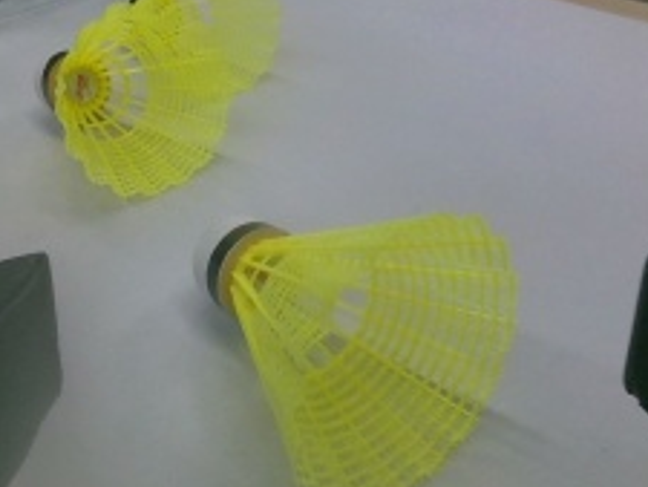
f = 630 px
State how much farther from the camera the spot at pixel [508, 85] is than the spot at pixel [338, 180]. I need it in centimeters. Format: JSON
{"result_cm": 6.5}

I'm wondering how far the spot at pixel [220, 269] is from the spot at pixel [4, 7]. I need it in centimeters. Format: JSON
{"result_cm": 26.7}

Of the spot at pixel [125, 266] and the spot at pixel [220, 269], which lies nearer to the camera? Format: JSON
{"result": "spot at pixel [220, 269]"}

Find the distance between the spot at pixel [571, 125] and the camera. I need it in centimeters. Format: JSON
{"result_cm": 27.0}

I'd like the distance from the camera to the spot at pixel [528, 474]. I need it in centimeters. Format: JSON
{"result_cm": 14.7}

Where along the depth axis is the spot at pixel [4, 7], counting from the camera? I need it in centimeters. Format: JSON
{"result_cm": 33.1}

